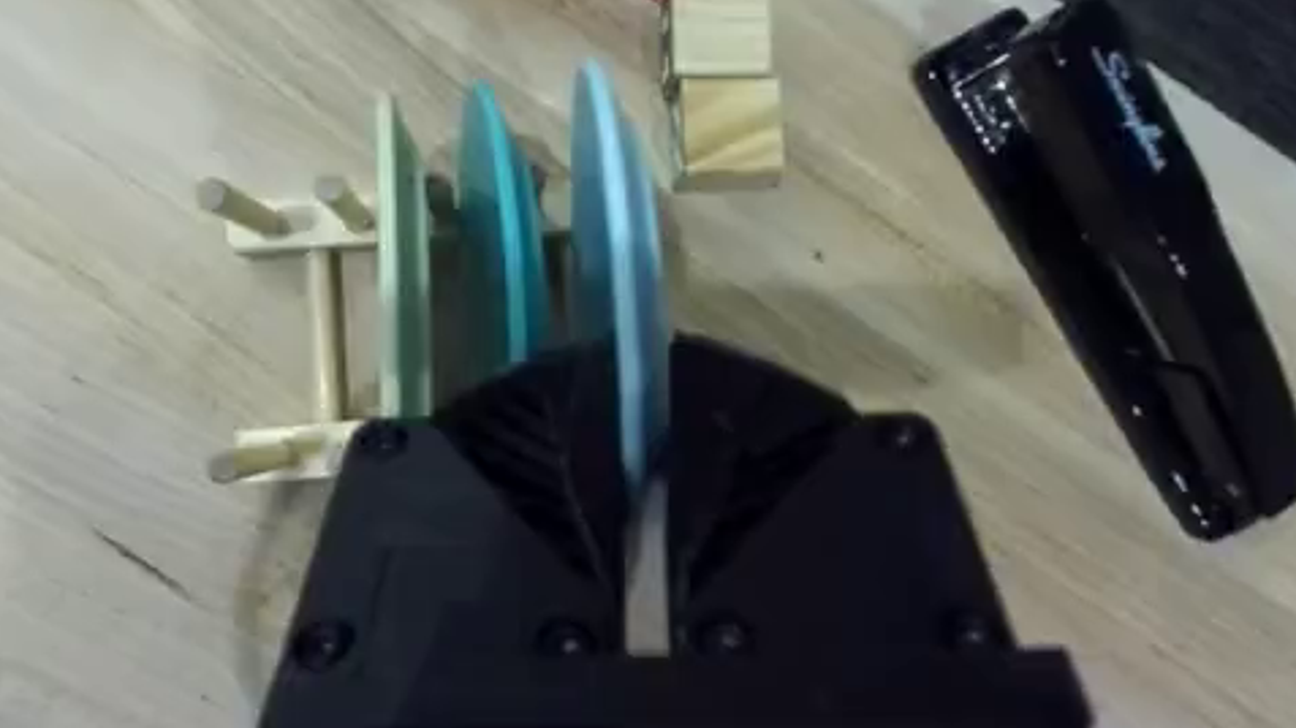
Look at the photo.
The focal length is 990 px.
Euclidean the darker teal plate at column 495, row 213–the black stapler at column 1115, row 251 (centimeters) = 19.4
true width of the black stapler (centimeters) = 6.1
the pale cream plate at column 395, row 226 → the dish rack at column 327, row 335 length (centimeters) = 10.8
